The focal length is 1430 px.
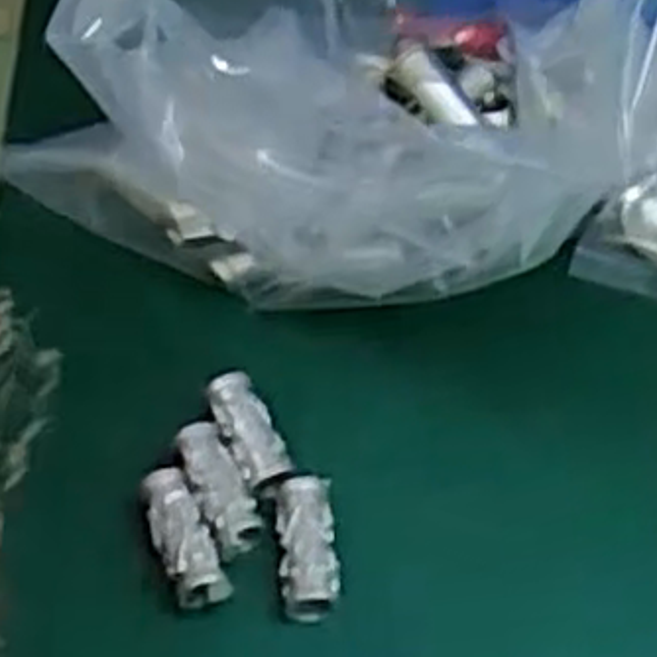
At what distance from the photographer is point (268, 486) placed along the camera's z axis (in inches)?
13.59

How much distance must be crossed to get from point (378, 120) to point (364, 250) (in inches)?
1.38

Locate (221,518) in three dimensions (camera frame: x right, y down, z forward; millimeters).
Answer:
(-25, 44, 336)

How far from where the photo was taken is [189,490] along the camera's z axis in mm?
340

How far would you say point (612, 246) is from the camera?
0.397 m

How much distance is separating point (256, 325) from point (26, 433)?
0.065m

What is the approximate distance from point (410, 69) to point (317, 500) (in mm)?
113

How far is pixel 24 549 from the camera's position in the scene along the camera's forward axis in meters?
0.343

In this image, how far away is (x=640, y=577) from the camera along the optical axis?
0.340 m

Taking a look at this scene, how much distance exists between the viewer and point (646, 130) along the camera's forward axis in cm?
38.8

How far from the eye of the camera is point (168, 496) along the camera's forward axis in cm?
33.7

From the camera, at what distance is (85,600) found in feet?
1.100

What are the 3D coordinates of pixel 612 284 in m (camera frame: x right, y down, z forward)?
(0.079, -0.012, 0.398)

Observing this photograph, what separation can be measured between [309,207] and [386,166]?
0.023 metres

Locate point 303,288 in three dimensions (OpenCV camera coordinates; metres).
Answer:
(-0.007, -0.011, 0.382)

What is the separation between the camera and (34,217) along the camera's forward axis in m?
0.412
